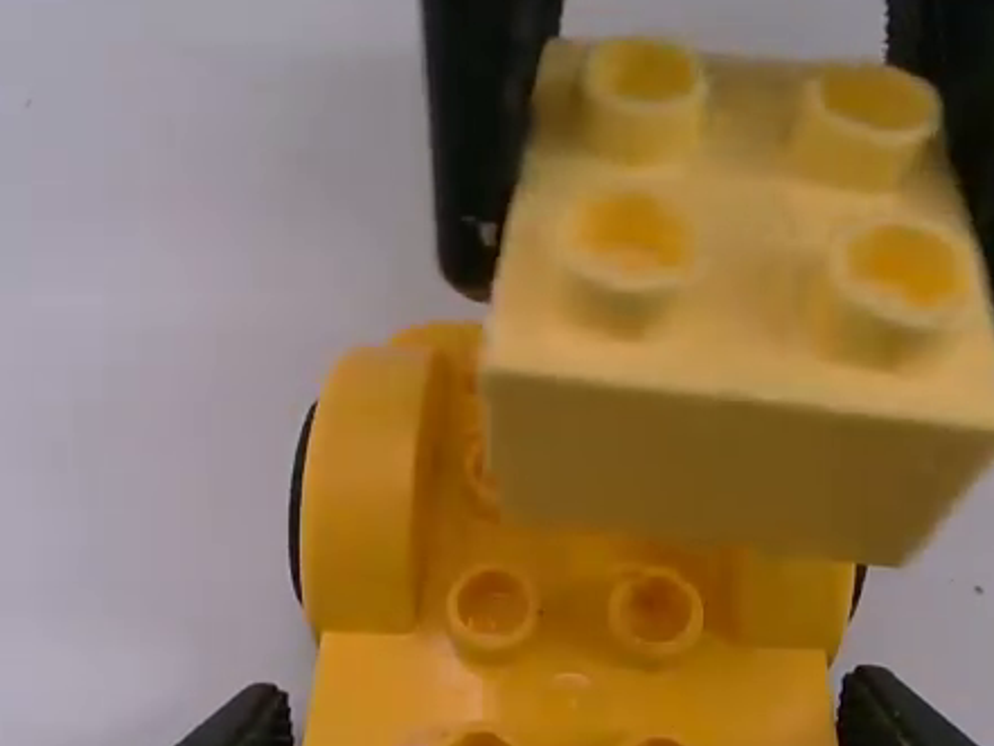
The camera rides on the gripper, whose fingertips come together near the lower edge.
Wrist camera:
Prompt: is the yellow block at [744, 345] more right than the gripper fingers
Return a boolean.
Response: true

